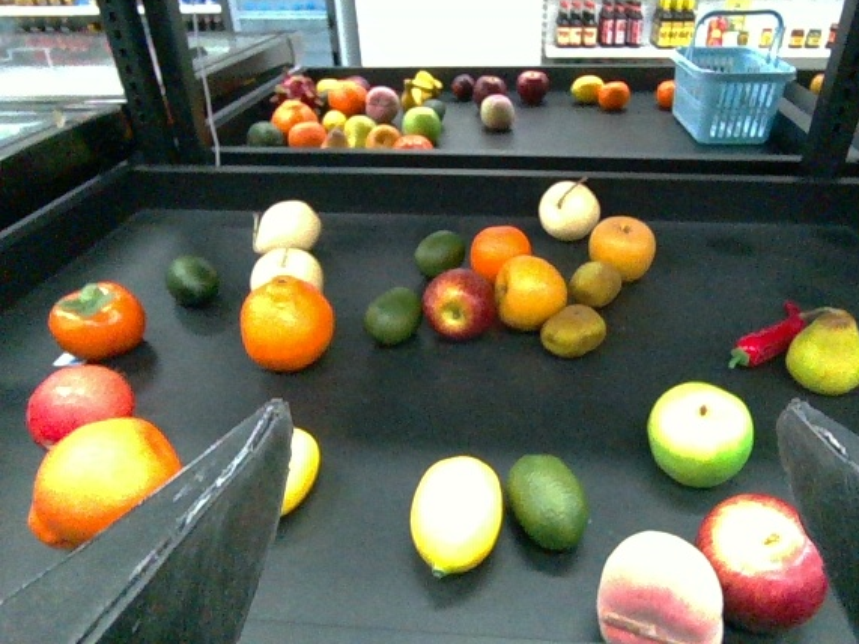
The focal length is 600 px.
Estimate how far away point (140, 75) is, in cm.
111.0
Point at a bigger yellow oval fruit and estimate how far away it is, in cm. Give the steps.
Position in the image: (455, 513)
Edges: (456, 456), (456, 574)
Size in pixels = 574 - 456 = 118 px
Physical size ~ 8.9 cm
Depth = focal length * physical size / size in pixels = 600 * 8.9 / 118 = 45.3 cm
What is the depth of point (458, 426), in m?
0.58
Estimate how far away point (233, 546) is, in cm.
8.1
